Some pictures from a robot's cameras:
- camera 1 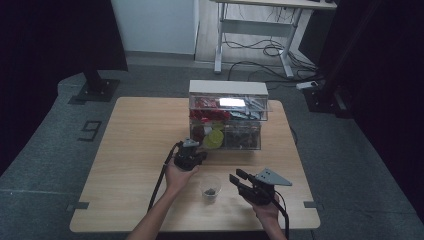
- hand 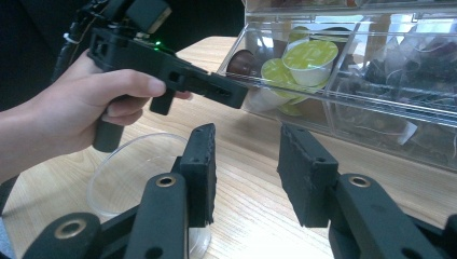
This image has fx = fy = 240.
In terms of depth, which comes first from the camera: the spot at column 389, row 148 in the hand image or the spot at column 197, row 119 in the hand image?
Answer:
The spot at column 389, row 148 in the hand image sits closer.
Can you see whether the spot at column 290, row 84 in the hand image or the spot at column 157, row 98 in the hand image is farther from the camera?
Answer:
I think the spot at column 290, row 84 in the hand image.
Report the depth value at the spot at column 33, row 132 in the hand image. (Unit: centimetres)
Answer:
Approximately 18.1 cm.
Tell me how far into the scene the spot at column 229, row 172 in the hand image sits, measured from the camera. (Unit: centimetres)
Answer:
Approximately 26.0 cm.
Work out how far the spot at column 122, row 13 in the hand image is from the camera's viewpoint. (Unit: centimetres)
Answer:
About 18.6 cm from the camera.
